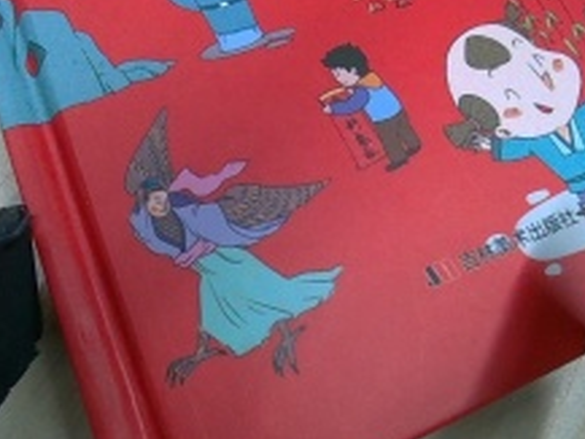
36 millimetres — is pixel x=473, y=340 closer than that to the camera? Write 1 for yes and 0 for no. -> 0
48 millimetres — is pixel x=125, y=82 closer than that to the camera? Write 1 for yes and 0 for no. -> 0
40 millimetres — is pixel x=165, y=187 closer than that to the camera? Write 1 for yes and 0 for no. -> 0
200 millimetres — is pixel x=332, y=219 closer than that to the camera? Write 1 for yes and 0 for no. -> 1
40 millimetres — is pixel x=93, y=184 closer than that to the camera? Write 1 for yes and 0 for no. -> 0
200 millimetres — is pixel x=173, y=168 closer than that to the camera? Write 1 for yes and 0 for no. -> 1
